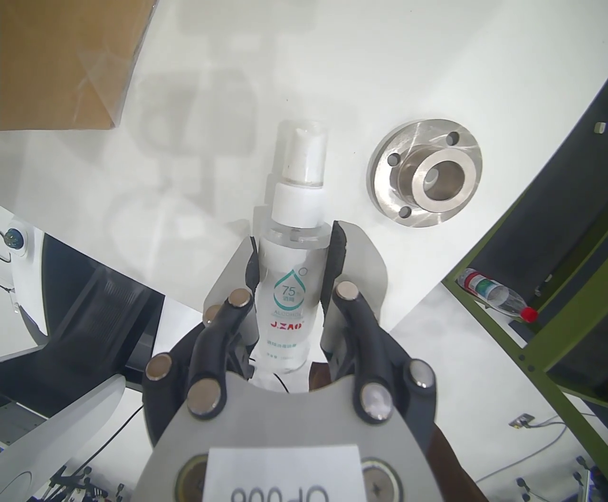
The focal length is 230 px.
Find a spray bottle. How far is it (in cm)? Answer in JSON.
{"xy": [294, 241], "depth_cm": 10.9}
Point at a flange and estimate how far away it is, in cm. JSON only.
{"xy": [425, 173], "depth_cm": 10.3}
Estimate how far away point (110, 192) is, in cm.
14.8
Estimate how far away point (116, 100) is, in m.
0.120
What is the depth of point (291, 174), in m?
0.105
